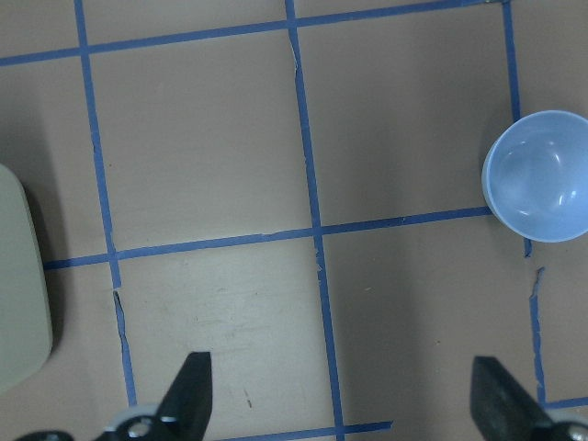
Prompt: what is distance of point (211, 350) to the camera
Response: 509 mm.

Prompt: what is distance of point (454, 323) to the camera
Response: 501 mm.

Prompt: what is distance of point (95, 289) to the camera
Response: 509 mm.

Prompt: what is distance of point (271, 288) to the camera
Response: 502 mm.

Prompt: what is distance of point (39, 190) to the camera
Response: 503 mm.

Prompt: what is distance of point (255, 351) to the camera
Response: 507 mm.

